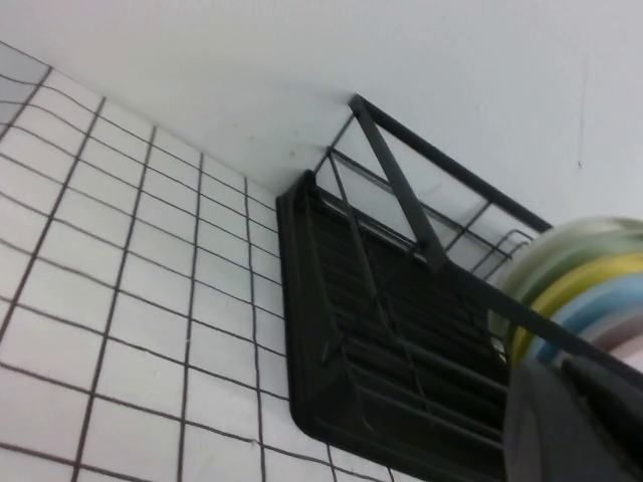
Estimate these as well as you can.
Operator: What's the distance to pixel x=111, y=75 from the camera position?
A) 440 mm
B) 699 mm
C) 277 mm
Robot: A
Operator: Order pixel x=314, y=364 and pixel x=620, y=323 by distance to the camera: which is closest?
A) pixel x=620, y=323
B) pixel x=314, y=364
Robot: B
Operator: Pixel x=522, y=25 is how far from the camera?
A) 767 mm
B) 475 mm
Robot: B
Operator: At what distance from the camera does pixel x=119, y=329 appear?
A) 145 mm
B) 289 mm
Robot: B
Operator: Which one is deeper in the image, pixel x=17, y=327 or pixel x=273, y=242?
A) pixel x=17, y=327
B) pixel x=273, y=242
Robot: B
